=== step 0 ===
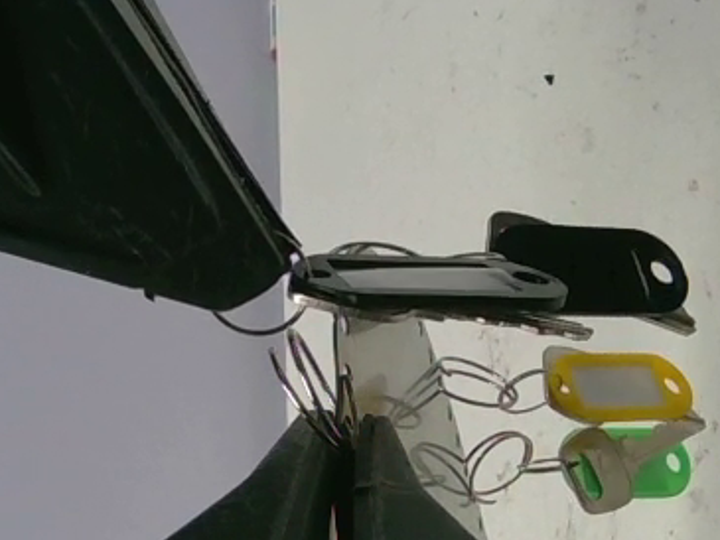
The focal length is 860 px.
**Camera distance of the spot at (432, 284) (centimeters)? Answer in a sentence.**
From the viewpoint of this photo, the spot at (432, 284) is 16.3cm away.

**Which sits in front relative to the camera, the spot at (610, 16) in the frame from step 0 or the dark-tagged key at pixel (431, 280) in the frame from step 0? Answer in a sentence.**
Of the spot at (610, 16) in the frame from step 0 and the dark-tagged key at pixel (431, 280) in the frame from step 0, the shallower in depth is the dark-tagged key at pixel (431, 280) in the frame from step 0.

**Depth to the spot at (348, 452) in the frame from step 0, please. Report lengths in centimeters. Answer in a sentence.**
The range from the camera to the spot at (348, 452) in the frame from step 0 is 13.9cm.

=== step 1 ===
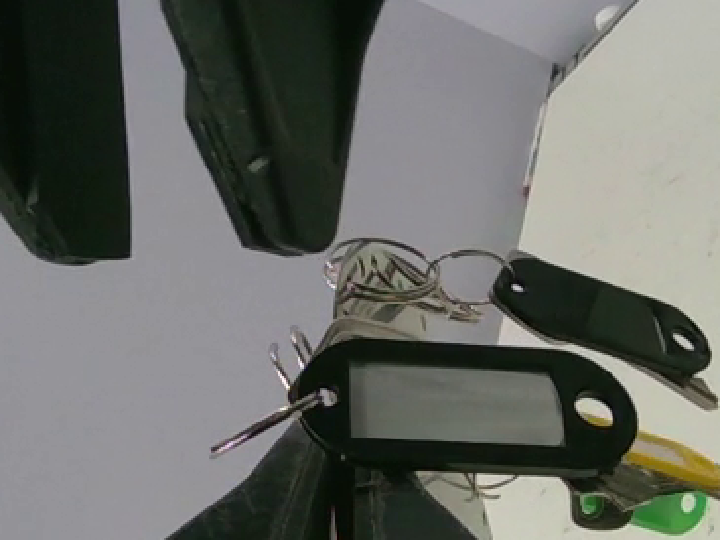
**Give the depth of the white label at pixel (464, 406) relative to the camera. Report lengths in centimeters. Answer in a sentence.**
The camera sees the white label at pixel (464, 406) at a depth of 11.9cm.

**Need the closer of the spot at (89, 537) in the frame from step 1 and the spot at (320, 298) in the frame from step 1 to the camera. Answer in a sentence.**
Comparing how far the spot at (89, 537) in the frame from step 1 and the spot at (320, 298) in the frame from step 1 are from the camera, the nearer is the spot at (89, 537) in the frame from step 1.

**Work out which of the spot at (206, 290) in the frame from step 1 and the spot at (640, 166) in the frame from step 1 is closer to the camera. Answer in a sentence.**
Comparing how far the spot at (206, 290) in the frame from step 1 and the spot at (640, 166) in the frame from step 1 are from the camera, the nearer is the spot at (640, 166) in the frame from step 1.

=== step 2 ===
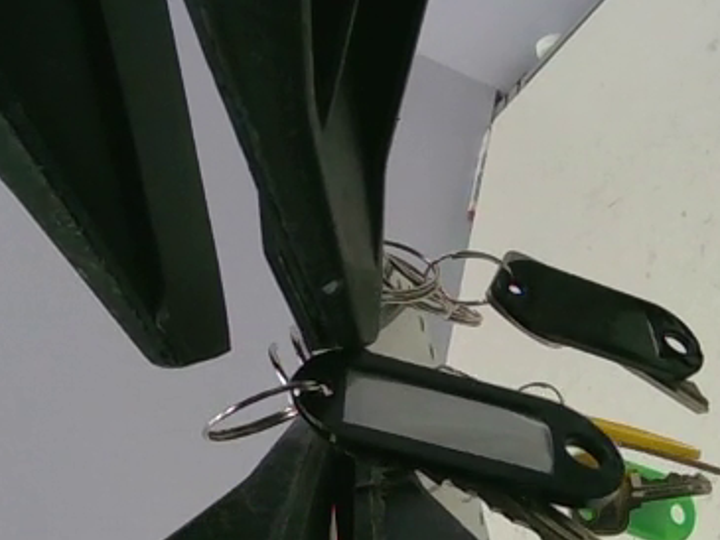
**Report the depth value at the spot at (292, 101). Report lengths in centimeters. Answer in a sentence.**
Seen from the camera, the spot at (292, 101) lies at a depth of 10.2cm.

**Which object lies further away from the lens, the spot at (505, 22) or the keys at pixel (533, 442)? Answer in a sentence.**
In terms of distance to the camera, between the spot at (505, 22) and the keys at pixel (533, 442) the larger belongs to the spot at (505, 22).

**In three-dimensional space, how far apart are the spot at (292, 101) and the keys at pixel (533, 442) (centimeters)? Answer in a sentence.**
The spot at (292, 101) and the keys at pixel (533, 442) are 5.6cm apart.

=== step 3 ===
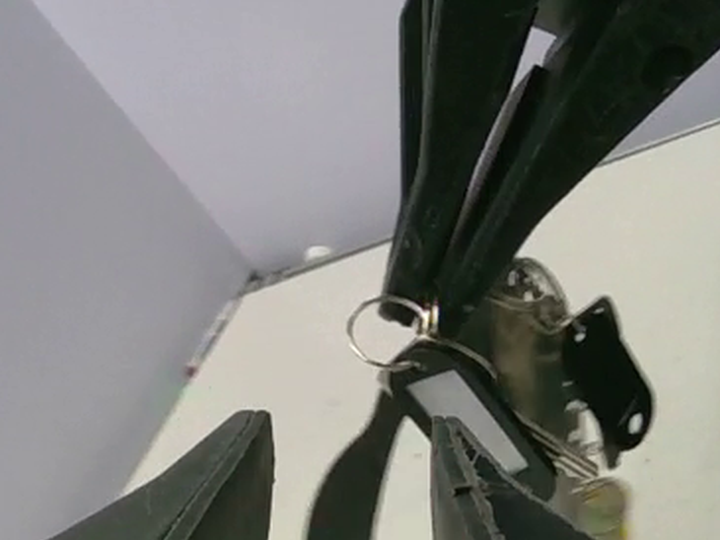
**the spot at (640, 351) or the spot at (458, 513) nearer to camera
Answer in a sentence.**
Of the two, the spot at (640, 351) and the spot at (458, 513), the one nearest the camera is the spot at (458, 513).

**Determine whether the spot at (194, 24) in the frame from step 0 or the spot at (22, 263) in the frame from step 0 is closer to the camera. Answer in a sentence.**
Weighing the spot at (194, 24) in the frame from step 0 against the spot at (22, 263) in the frame from step 0 for camera distance, the nearer is the spot at (22, 263) in the frame from step 0.

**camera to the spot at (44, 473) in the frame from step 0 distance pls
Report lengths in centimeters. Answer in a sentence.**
The depth of the spot at (44, 473) in the frame from step 0 is 71.2cm.

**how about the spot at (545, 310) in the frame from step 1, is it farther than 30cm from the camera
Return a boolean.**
false

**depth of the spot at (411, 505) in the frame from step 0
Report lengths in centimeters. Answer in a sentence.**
The spot at (411, 505) in the frame from step 0 appears at a camera distance of 9.7cm.

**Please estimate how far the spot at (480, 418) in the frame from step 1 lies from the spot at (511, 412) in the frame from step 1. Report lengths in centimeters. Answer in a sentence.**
The estimated distance from the spot at (511, 412) in the frame from step 1 to the spot at (480, 418) in the frame from step 1 is 0.5cm.

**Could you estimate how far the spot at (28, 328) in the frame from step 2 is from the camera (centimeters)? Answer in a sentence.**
By my estimate, the spot at (28, 328) in the frame from step 2 is 76.4cm from the camera.

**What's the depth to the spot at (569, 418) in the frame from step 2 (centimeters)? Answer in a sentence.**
The spot at (569, 418) in the frame from step 2 sits 12.0cm from the camera.

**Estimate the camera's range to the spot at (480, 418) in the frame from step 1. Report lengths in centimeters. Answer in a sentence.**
Measured from the camera, the spot at (480, 418) in the frame from step 1 is 11.8cm away.

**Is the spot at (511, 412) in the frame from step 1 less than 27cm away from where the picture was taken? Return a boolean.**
true

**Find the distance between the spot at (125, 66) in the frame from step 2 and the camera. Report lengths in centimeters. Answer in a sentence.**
The distance from the camera to the spot at (125, 66) in the frame from step 2 is 12.0cm.

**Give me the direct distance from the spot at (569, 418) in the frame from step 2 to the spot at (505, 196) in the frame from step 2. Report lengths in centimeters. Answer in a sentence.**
The estimated distance from the spot at (505, 196) in the frame from step 2 to the spot at (569, 418) in the frame from step 2 is 77.0cm.

